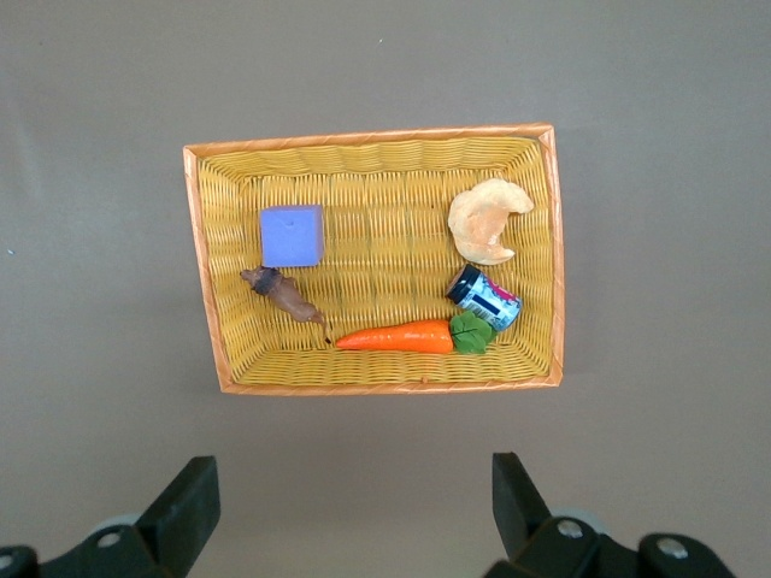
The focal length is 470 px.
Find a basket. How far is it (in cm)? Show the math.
Pixel: (383, 187)
Endpoints: (200, 273), (562, 254)
Size in the image = √((562 − 200)² + (273 − 254)²) = 362 px
Real size ≈ 38.9 cm
Distance = focal length × real size ÷ size in the image = 470 × 38.9 ÷ 362 = 50.5 cm
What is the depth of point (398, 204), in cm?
54.7
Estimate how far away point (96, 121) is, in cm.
55.9
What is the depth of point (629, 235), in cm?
54.2
